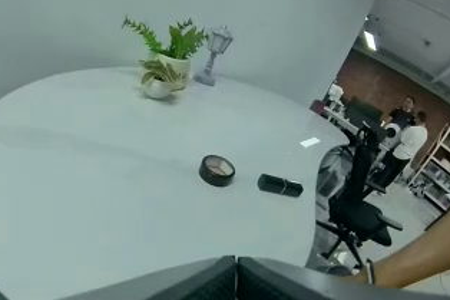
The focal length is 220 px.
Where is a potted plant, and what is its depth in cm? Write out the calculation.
Position in the image: (158, 81)
Opposite edges: (140, 62), (171, 93)
Span in the image = √((171 - 140)² + (93 - 62)²) = 44 px
Real span ≈ 8.8 cm
Depth = focal length × real span / span in the image = 220 × 8.8 / 44 = 44.0 cm
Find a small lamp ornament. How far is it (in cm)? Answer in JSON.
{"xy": [218, 42], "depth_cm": 63.2}
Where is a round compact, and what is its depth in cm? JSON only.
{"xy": [215, 170], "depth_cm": 29.1}
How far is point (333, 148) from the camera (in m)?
0.693
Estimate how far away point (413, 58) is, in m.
3.737
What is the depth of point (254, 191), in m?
0.314
